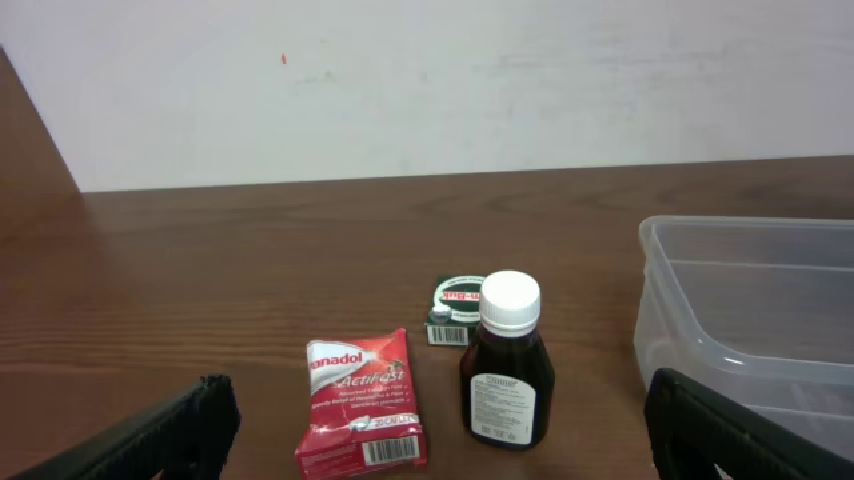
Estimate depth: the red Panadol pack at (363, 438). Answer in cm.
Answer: 23.7 centimeters
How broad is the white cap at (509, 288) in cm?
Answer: 2.9 centimeters
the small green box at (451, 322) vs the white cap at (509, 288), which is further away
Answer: the small green box
